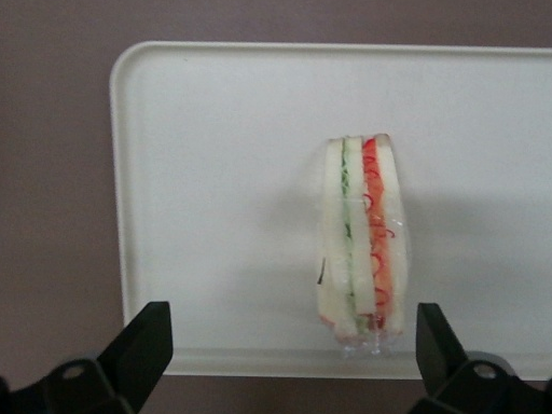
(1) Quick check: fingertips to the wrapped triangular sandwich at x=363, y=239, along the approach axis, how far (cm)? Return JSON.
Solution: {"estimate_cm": 9.8}
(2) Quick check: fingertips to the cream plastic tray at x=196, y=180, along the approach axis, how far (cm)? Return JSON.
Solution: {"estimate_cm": 17.0}
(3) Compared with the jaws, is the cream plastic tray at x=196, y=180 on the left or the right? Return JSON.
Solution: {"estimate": "left"}
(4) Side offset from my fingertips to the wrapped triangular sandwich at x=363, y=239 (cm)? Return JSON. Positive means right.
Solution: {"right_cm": 3.5}
